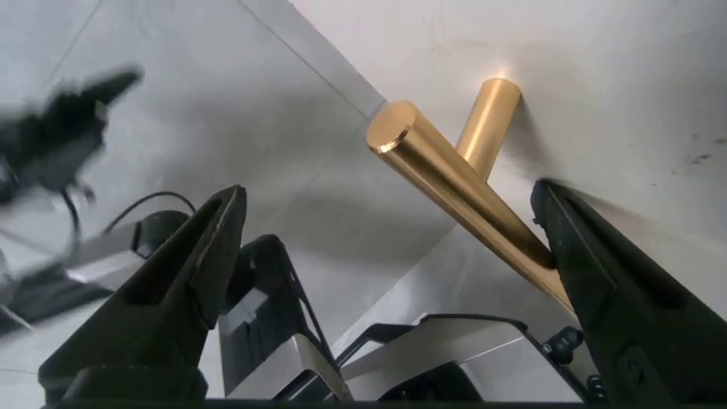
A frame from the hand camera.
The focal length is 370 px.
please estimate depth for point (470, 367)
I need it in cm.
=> Somewhere near 68.5 cm.
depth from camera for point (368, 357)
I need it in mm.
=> It's about 777 mm away.
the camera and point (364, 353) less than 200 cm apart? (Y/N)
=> Y.
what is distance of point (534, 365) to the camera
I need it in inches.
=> It's 25.8 in away.
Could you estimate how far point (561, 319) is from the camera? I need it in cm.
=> About 66.6 cm from the camera.
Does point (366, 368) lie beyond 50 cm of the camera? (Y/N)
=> Y.
